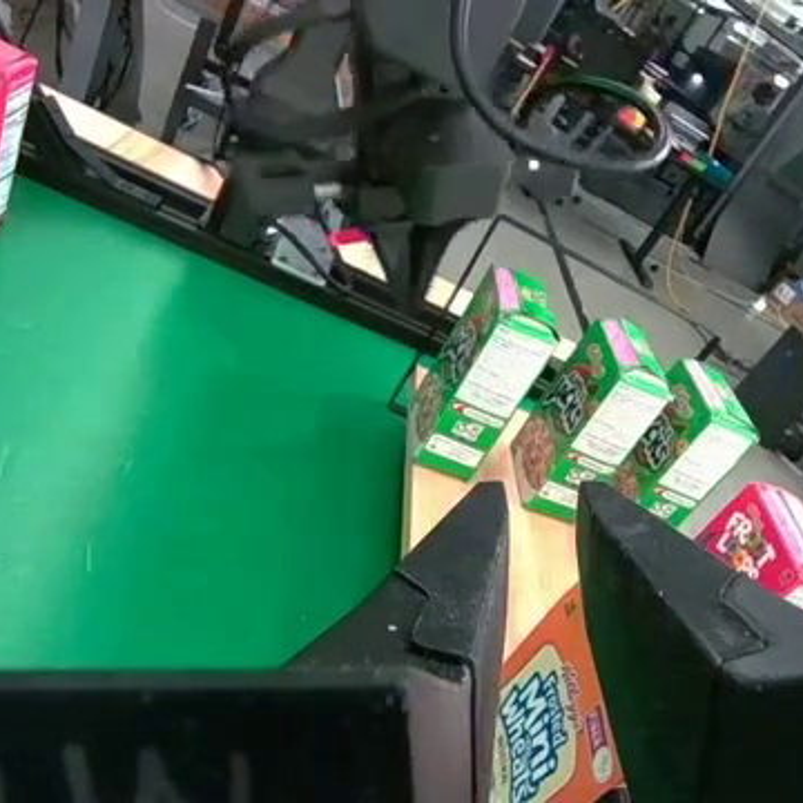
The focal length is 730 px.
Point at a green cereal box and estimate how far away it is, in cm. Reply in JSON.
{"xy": [610, 393], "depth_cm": 44.7}
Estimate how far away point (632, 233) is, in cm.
489.2
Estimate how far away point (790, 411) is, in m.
3.38
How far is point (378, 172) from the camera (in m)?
0.37
